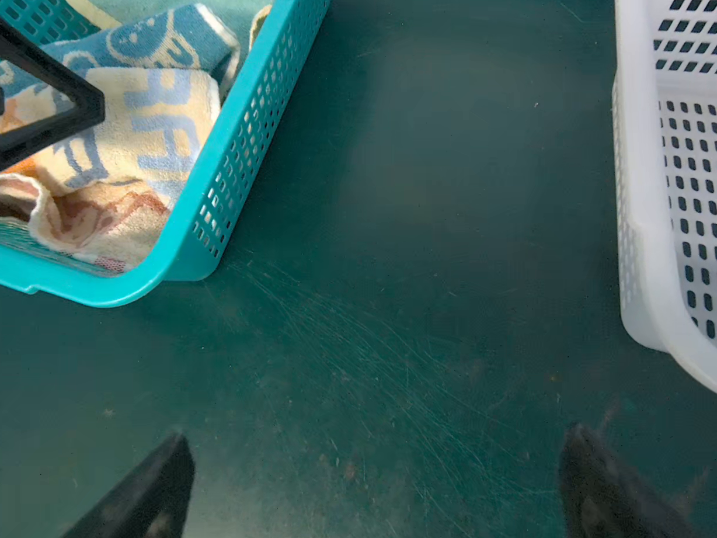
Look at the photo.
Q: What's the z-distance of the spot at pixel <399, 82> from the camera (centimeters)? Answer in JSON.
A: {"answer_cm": 32.5}
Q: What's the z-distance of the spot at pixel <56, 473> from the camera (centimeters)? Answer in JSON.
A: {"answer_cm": 26.5}
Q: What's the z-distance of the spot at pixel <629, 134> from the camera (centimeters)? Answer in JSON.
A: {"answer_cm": 18.0}
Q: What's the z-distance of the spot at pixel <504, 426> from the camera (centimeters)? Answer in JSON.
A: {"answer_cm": 24.6}
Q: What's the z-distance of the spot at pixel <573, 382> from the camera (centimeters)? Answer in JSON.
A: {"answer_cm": 24.8}
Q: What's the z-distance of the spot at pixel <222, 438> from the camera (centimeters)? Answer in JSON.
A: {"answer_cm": 26.0}
